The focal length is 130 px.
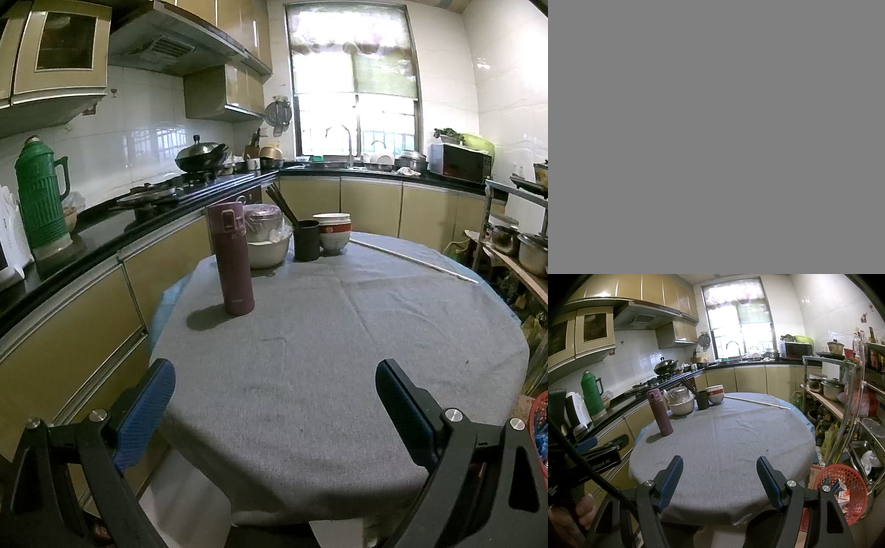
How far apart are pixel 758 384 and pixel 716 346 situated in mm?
1189

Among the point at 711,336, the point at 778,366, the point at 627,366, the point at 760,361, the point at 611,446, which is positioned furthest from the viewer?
the point at 711,336

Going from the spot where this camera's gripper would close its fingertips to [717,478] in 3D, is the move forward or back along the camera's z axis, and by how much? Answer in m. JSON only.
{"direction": "forward", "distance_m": 0.204}

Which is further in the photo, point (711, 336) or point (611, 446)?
point (711, 336)

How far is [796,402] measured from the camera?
153.7 cm

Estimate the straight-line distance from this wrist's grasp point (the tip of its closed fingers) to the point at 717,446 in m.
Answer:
0.33

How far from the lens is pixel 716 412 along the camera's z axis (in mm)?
718

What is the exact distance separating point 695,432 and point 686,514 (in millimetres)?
360

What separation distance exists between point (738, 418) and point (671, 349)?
193.3 cm

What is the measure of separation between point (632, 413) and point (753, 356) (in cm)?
164.0

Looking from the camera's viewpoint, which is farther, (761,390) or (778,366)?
(761,390)

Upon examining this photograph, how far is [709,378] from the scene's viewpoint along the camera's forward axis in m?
1.82

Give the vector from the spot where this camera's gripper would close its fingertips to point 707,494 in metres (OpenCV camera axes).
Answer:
(-0.028, 0.146, 0.164)

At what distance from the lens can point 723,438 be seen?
1.636ft

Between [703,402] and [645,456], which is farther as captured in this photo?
[703,402]

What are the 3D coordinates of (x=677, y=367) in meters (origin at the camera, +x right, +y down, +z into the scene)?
(-0.607, -0.807, 1.742)

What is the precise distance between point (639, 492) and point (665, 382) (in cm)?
116.0

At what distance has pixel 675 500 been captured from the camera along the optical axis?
11.10 inches

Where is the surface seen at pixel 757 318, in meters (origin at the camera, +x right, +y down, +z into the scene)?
(0.681, -1.834, 1.650)

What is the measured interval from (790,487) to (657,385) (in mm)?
1114

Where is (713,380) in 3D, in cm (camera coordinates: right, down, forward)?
(-7.4, -61.4, 182.5)

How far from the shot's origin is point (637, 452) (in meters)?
0.49

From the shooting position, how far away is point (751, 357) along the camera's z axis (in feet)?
5.32

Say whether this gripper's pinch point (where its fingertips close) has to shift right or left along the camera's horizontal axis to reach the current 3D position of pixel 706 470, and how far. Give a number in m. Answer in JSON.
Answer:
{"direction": "left", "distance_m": 0.035}

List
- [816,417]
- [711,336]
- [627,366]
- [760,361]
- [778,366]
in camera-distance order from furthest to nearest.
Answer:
[711,336], [760,361], [778,366], [627,366], [816,417]

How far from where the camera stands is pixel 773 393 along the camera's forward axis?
1.66 meters

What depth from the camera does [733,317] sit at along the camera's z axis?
1.74 meters
